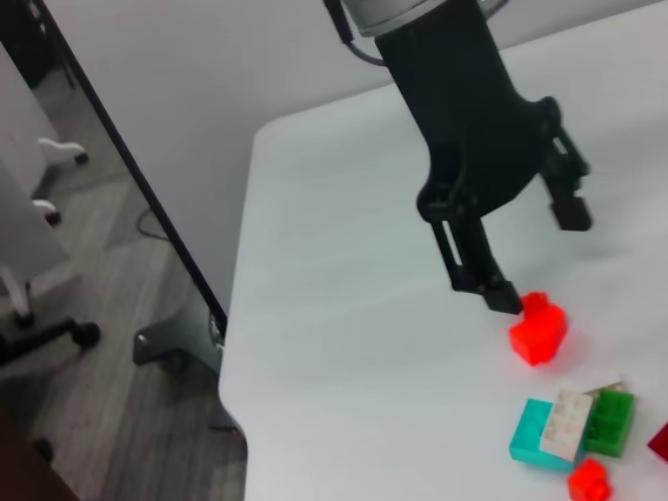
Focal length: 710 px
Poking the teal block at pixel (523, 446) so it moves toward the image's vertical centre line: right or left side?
right
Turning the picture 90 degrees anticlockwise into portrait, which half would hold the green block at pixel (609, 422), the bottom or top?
top
